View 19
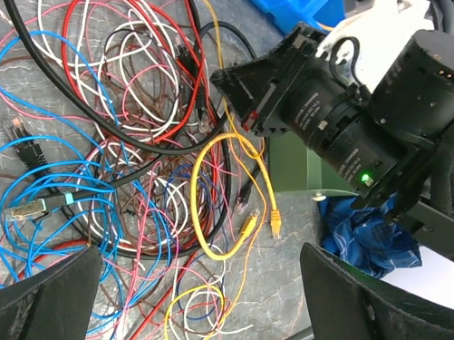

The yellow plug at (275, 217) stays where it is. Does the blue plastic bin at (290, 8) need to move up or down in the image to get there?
Down

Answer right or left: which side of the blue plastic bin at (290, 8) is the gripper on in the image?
Left

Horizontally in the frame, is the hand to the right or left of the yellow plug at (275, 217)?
Left

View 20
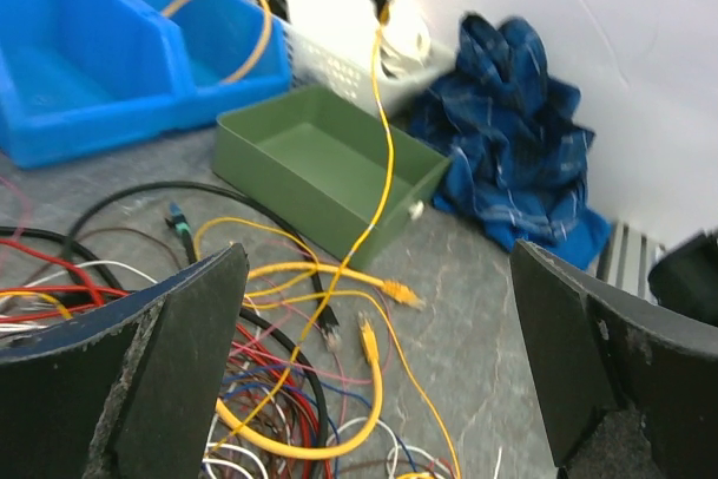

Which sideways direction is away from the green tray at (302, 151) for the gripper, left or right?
Right

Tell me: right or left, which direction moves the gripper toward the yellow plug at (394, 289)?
Right

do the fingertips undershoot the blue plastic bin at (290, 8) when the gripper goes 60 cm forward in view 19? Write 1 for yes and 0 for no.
0

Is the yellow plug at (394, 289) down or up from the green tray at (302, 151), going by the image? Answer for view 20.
Down

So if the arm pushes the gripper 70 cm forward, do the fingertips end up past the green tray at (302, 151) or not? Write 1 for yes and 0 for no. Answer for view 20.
1

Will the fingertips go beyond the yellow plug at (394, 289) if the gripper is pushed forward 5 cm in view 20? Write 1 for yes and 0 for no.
0

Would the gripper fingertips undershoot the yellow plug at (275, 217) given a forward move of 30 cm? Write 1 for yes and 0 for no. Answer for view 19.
0

